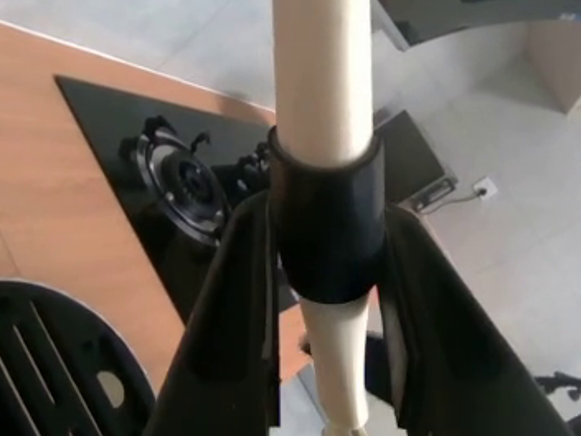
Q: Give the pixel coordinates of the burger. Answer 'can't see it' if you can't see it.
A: can't see it
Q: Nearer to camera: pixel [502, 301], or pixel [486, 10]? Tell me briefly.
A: Pixel [486, 10], I think.
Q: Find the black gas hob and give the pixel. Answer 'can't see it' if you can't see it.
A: [172, 189]
